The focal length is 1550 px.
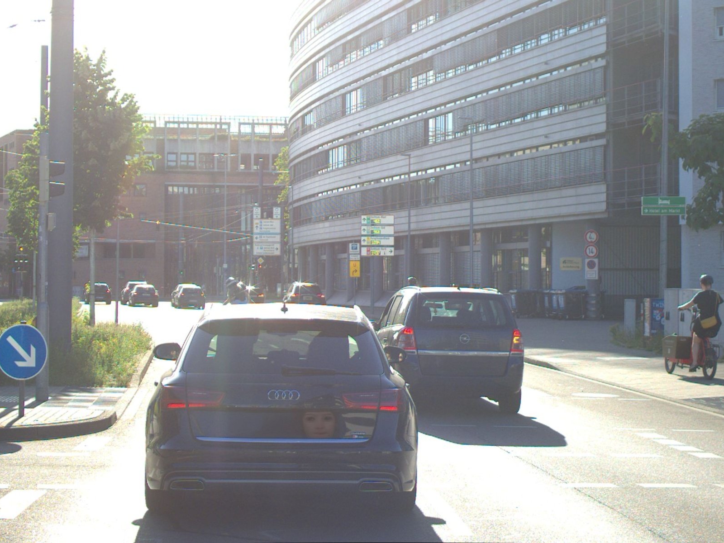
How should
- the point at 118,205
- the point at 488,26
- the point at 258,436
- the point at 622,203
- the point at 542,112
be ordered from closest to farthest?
the point at 258,436 → the point at 118,205 → the point at 622,203 → the point at 542,112 → the point at 488,26

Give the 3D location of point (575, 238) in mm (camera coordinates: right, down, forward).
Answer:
(9900, -1502, 71692)

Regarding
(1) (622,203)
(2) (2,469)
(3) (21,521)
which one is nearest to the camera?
(3) (21,521)

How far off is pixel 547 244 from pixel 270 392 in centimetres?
6331

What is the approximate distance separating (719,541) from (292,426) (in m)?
2.88

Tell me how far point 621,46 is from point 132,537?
5640 cm

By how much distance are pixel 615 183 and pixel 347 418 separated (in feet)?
184

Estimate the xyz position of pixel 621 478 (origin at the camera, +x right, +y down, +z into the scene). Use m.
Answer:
(2.34, 1.85, 13.98)

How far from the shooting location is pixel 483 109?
78631 mm

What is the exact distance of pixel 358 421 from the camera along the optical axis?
9421 millimetres

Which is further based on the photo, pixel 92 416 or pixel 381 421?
pixel 92 416

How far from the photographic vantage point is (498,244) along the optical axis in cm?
7777

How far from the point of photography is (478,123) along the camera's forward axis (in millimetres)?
79223

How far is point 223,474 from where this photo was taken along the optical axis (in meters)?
9.29

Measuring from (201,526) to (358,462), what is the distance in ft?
5.10

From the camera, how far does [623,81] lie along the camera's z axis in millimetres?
63987

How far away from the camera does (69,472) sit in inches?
531

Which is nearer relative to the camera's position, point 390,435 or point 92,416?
point 390,435

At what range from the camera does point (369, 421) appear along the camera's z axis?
31.1ft

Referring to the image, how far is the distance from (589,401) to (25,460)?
42.2 feet

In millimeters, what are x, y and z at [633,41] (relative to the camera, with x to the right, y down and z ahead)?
(11242, -9458, 64104)

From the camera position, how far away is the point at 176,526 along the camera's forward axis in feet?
33.2

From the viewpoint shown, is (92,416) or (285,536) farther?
(92,416)
